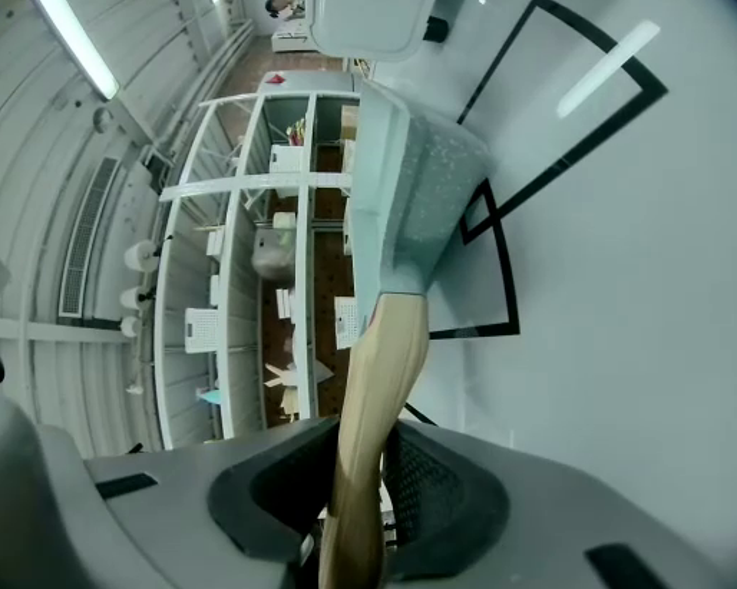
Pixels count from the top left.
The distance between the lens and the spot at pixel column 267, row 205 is 179.1 centimeters.
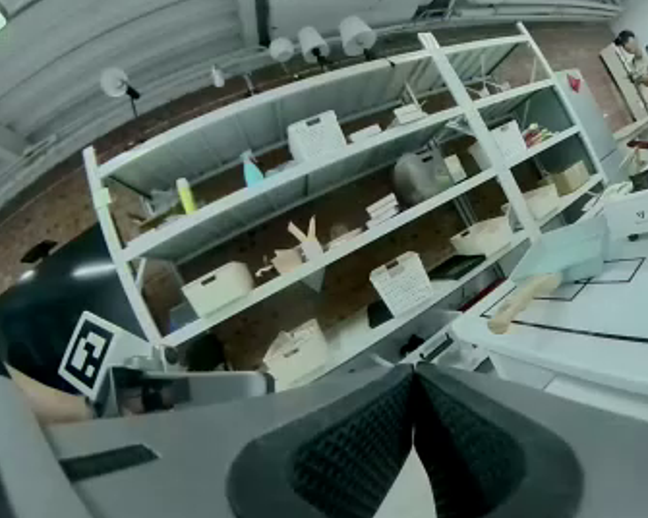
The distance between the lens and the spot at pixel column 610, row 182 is 151.1 centimeters.
